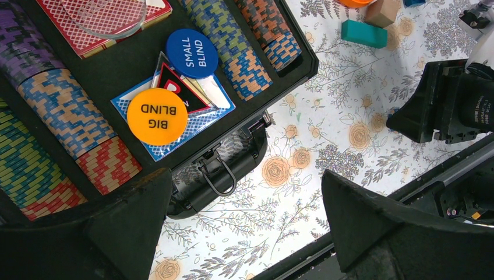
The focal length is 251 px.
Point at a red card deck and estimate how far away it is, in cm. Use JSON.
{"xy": [70, 29], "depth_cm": 20.1}
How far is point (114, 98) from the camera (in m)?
0.21
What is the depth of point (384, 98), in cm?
39.3
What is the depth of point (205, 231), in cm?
29.8
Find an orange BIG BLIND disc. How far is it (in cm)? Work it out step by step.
Position in the image: (157, 116)
Endpoints: (126, 116), (187, 116)
Size in pixels = 187 − 126 = 61 px
Actual size ≈ 4.9 cm
Distance = focal length × actual size ÷ size in pixels = 251 × 4.9 ÷ 61 = 20.2 cm
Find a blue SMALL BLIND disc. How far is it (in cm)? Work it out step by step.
Position in the image: (191, 53)
Endpoints: (166, 42), (217, 66)
Size in pixels = √((217 − 166)² + (66 − 42)²) = 56 px
Actual size ≈ 4.8 cm
Distance = focal length × actual size ÷ size in pixels = 251 × 4.8 ÷ 56 = 21.5 cm
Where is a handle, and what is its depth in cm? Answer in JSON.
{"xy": [218, 175], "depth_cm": 28.2}
